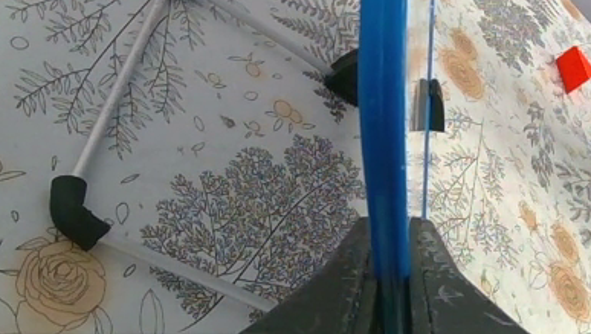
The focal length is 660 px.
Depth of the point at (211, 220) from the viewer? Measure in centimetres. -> Roughly 26.4 cm.
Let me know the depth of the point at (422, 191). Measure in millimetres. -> 359 mm or so.
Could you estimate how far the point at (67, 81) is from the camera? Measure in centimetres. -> Around 26.0 cm.
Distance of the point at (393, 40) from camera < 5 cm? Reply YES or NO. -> NO
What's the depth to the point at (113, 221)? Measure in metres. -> Approximately 0.239 m.
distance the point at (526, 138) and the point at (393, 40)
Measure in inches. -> Around 17.0 in.
